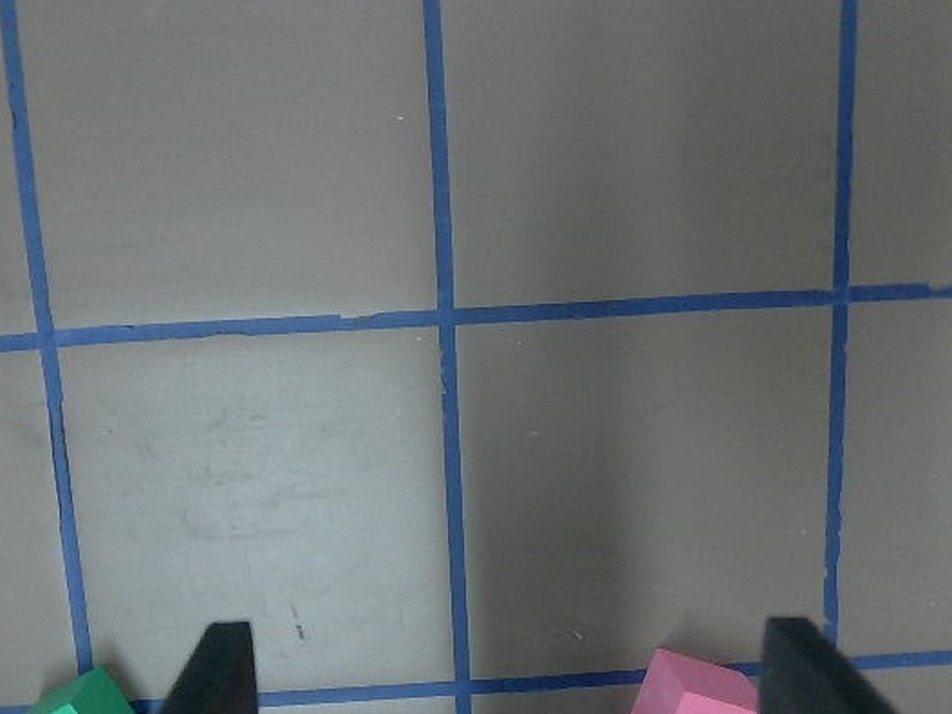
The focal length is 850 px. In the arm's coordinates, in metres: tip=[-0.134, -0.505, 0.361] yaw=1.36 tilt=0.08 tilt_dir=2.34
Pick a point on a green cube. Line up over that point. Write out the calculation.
Green cube: pixel (93, 704)
Going straight down, the gripper lands at: (452, 413)
Error right in the picture ≈ -0.219 m
Error up in the picture ≈ -0.168 m
Picture right, in the arm's axes = (cos(yaw), sin(yaw)) = (cos(1.36), sin(1.36)) = (0.209, 0.978)
Picture up, in the arm's axes = (-sin(yaw), cos(yaw)) = (-0.978, 0.209)
Move = error right * picture right + error up * picture up = -0.219 * (0.209, 0.978) + (-0.168) * (-0.978, 0.209) = (0.119, -0.249) m
Target = tip + move = (-0.134, -0.505) + (0.119, -0.249) = (-0.015, -0.754) m
Length of the move = sqrt(0.119^2 + (-0.249)^2) = 0.276 m
Lined up before the move (within 0.02 m)? 0.276 >= 0.02, so no
